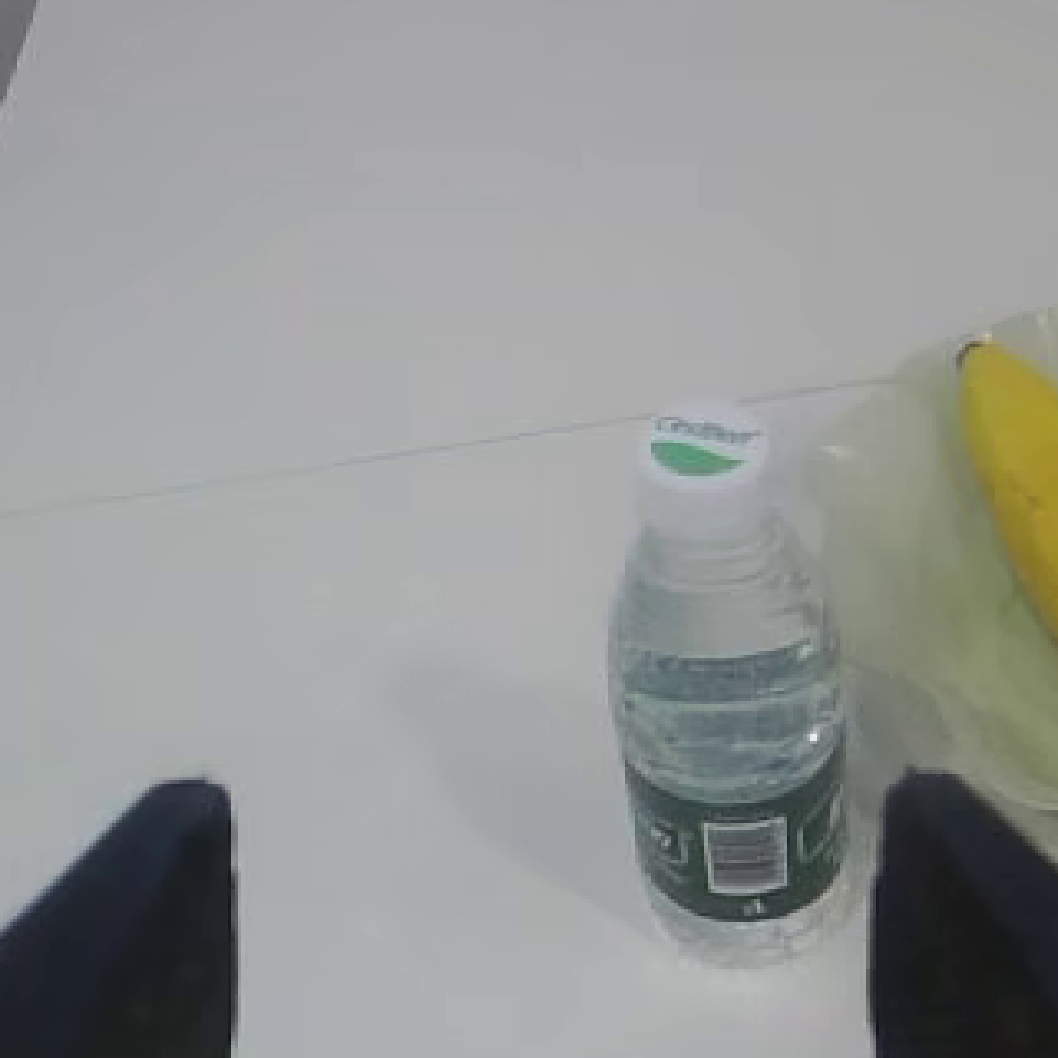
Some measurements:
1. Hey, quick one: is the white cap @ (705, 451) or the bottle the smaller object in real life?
the white cap
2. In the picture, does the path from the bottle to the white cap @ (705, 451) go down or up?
up
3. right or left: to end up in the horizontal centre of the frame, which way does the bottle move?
left
